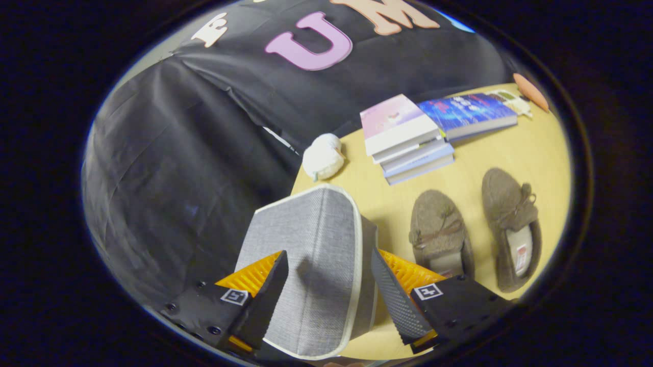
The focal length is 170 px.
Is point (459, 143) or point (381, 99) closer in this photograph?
point (459, 143)

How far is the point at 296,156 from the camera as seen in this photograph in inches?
35.76

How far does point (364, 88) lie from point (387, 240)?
673 millimetres

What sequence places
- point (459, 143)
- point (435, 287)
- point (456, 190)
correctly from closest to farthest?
point (435, 287)
point (456, 190)
point (459, 143)

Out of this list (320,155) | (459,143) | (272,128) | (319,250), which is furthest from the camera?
(272,128)

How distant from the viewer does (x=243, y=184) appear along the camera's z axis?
628 mm

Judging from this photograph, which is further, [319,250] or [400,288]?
[319,250]

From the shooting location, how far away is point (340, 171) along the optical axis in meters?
0.518

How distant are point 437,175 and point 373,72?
1.820 ft

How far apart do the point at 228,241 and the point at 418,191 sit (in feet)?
2.092

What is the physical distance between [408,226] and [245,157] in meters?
0.705

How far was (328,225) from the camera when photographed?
6.68 inches

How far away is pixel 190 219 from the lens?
1.382 ft

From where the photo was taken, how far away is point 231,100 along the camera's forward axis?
61.4 centimetres

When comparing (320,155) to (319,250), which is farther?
(320,155)

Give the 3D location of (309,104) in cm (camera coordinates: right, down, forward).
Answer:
(-10.1, -45.6, 67.4)

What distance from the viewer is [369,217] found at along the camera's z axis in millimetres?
359

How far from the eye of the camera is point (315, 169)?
19.36 inches

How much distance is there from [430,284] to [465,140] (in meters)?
0.388

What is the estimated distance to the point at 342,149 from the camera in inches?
23.26

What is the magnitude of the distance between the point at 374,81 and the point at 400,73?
4.94 inches

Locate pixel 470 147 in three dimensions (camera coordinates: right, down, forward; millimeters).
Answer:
(316, -111, 269)

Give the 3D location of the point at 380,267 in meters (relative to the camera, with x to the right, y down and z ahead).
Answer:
(0.037, 0.067, 0.110)
